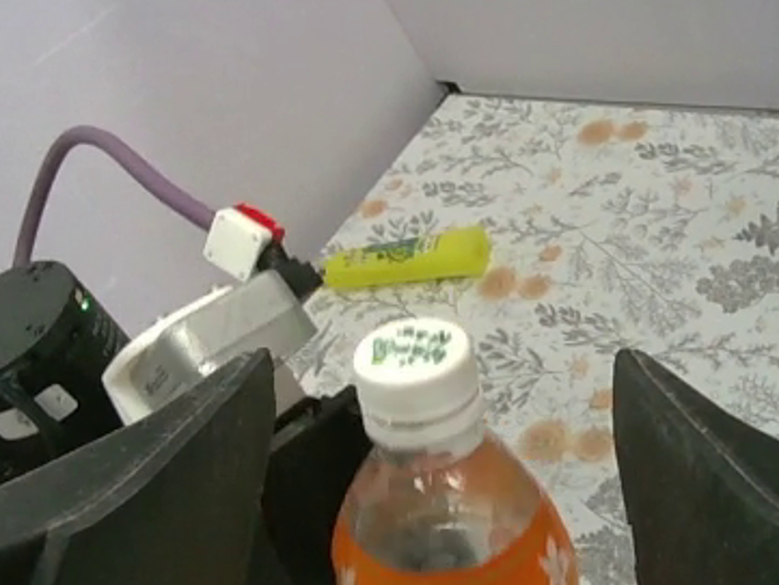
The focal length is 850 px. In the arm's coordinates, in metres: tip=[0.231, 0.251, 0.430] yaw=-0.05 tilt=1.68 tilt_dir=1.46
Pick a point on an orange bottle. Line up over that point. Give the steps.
Orange bottle: pixel (456, 570)
Spot straight below the gripper: below the image
Error right in the image ≈ -0.031 m
Error up in the image ≈ 0.002 m
Image right, in the arm's axes = (cos(yaw), sin(yaw)) = (cos(-0.05), sin(-0.05)) = (0.999, -0.050)
Image up, in the arm's axes = (-sin(yaw), cos(yaw)) = (0.050, 0.999)
Move = error right × image right + error up × image up = -0.031 × (0.999, -0.050) + 0.002 × (0.050, 0.999) = (-0.031, 0.004) m
Goal = tip + move = (0.231, 0.251) + (-0.031, 0.004) = (0.200, 0.255) m
Length of the move = √((-0.031)² + 0.004²) = 0.031 m
Already lined up (within 0.02 m)? 0.031 ≥ 0.02, so no
